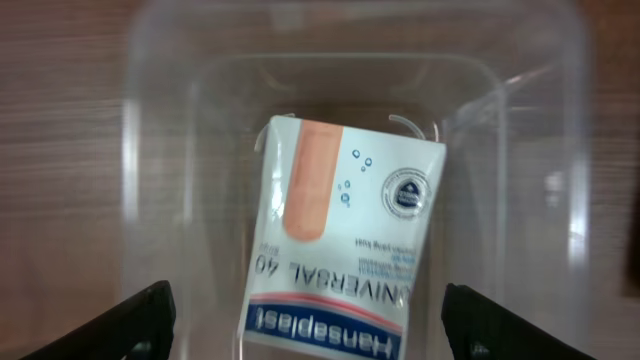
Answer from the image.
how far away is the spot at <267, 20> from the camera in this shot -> 199 mm, roughly.
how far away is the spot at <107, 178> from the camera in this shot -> 203 mm, roughly.
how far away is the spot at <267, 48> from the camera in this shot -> 198 mm, roughly.
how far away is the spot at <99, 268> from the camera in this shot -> 203 mm, roughly.
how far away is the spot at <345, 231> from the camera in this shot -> 147 mm, roughly.
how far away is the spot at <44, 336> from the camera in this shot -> 204 mm, roughly.
